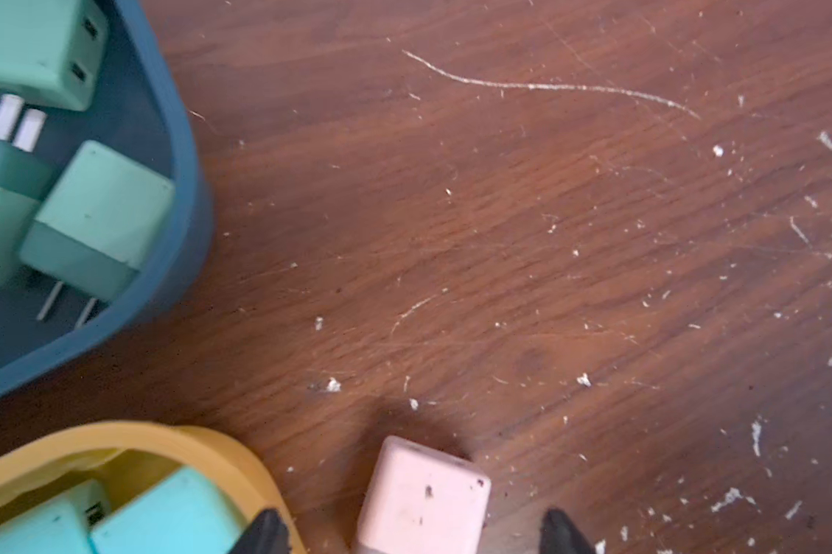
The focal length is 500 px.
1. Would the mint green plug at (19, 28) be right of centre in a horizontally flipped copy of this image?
yes
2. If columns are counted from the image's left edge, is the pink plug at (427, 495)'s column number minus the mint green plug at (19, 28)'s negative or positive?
positive
